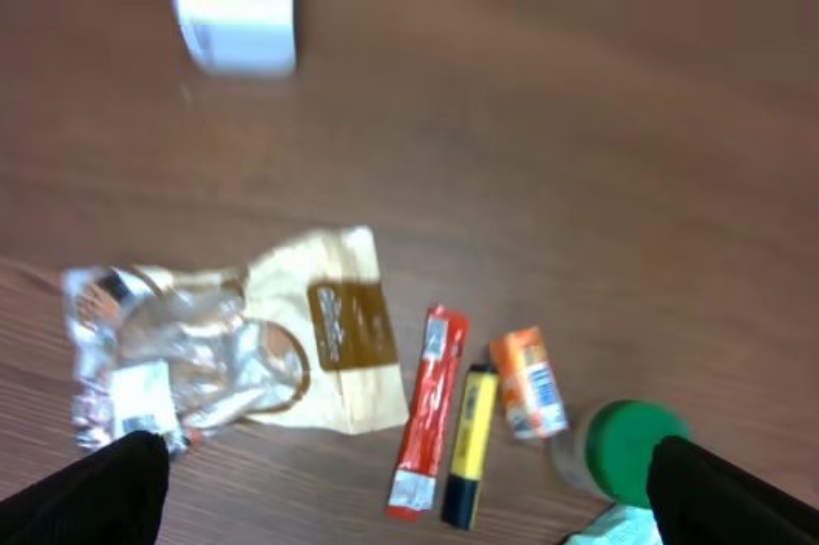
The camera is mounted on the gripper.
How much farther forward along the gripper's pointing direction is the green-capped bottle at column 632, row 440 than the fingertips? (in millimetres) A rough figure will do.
172
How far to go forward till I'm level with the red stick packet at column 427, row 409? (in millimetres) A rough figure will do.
227
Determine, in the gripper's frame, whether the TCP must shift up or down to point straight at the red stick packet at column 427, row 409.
down
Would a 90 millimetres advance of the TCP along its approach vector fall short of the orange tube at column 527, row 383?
yes
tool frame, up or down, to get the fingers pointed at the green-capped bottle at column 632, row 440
down
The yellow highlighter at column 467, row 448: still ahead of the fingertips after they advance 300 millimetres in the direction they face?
no
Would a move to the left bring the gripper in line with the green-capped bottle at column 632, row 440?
no
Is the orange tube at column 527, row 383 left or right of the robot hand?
right
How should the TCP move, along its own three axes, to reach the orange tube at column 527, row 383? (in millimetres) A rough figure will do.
79 to the right, 141 down, 214 forward
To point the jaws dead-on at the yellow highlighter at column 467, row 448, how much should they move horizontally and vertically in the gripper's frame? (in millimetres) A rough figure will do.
39 to the right, 192 down
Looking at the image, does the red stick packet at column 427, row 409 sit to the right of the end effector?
yes
